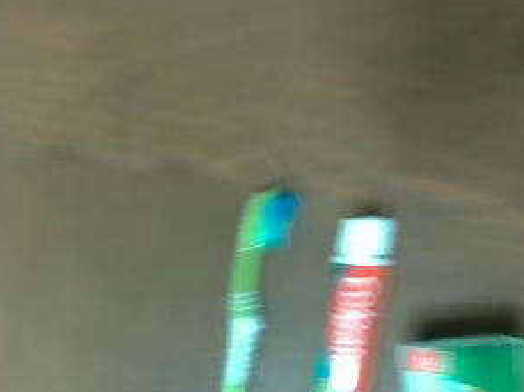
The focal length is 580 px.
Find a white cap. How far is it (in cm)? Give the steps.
Pixel: (365, 236)
Edge pixels: (365, 217), (365, 263)
Apparent size = 263 − 217 = 46 px
Actual size ≈ 2.3 cm
Distance from the camera = focal length × actual size / apparent size = 580 × 2.3 / 46 = 29.0 cm
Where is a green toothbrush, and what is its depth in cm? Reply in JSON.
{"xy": [270, 206], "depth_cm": 31.6}
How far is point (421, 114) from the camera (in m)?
0.299
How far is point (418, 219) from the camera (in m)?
0.300
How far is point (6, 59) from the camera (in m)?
0.356
